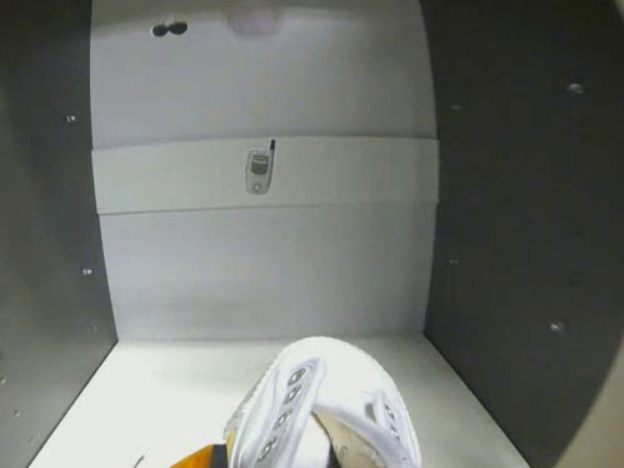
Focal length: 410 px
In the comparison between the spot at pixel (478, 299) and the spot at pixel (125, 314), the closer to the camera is the spot at pixel (478, 299).
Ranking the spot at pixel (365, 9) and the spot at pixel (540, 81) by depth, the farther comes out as the spot at pixel (365, 9).
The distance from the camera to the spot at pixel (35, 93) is 240 millimeters.
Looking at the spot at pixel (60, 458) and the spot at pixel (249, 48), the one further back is the spot at pixel (249, 48).
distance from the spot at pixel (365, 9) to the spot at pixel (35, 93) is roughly 306 millimeters
